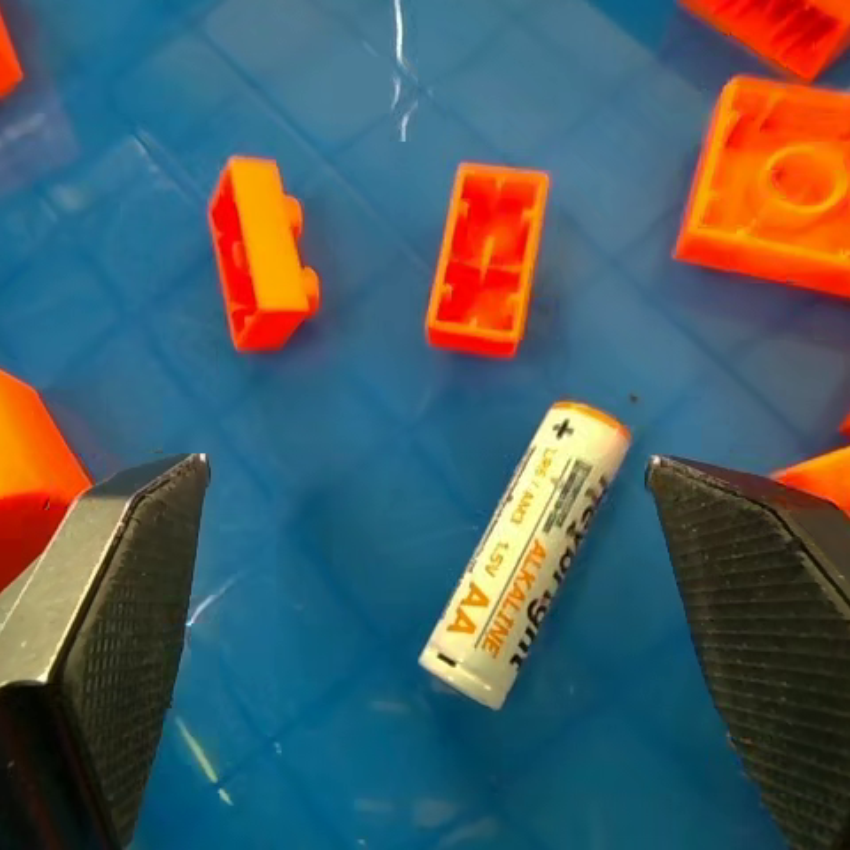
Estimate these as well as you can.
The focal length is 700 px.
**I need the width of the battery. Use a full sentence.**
The battery has a width of 1.4 cm.

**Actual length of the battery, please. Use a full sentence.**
The object referred to as the battery is roughly 5.0 cm long.

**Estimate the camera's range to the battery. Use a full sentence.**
The range from the camera to the battery is 10.8 cm.

